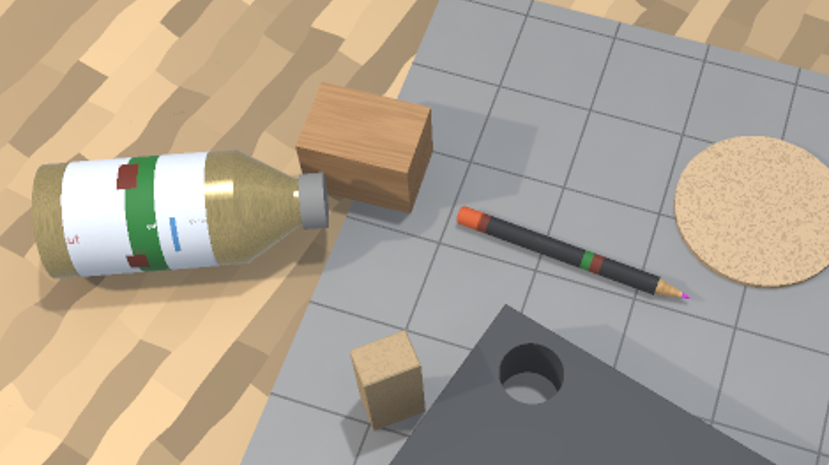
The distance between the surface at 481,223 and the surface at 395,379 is 13 centimeters.
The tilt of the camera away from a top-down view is 29 deg.
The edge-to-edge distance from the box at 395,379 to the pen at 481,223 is 9 centimeters.
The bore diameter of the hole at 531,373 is 3 centimeters.
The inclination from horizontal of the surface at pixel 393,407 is 90 deg.
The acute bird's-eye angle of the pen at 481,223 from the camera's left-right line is 24 deg.
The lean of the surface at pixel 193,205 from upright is 63 deg.
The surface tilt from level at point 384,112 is 0 deg.
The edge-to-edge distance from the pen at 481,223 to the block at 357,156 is 3 centimeters.
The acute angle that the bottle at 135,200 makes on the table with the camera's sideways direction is 4 deg.
